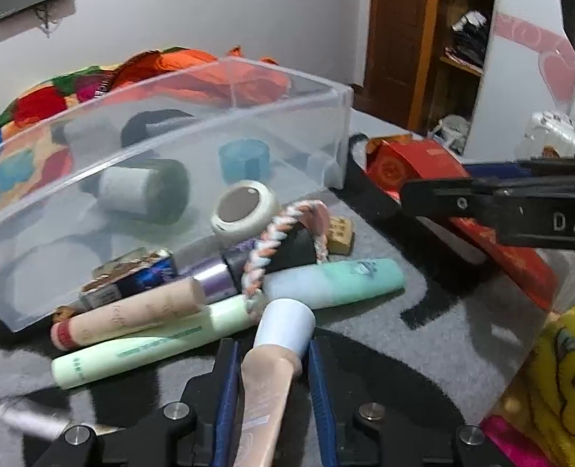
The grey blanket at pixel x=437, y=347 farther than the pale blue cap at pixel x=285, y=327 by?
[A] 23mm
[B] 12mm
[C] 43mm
A
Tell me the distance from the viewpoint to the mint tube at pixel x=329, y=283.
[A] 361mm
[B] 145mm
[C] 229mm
B
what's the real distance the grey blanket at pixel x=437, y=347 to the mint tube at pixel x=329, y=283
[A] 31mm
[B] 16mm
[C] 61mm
C
